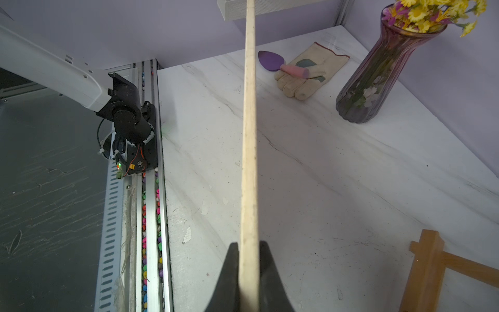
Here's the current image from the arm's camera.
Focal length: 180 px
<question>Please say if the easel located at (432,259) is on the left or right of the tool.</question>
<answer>right</answer>
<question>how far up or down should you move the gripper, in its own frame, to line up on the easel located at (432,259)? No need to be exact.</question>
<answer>down: 172 mm</answer>
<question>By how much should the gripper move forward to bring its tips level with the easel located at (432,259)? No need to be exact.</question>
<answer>114 mm</answer>
